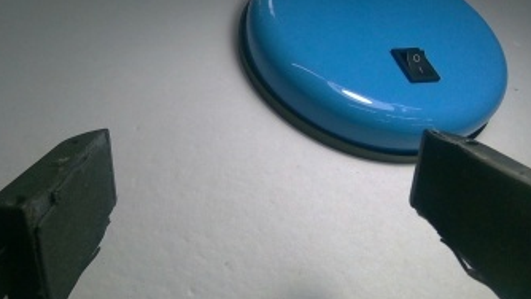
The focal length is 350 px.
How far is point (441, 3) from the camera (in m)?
0.190
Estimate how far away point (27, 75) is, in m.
0.160
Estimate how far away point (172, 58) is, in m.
0.177
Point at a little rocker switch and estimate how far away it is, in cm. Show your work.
Position in the image: (417, 66)
Edges: (404, 49), (427, 82)
Span in the image = sqrt((427 - 404)**2 + (82 - 49)**2) = 40 px
Physical span ~ 1.9 cm
Distance from the camera = focal length * physical span / span in the image = 350 * 1.9 / 40 = 16.6 cm
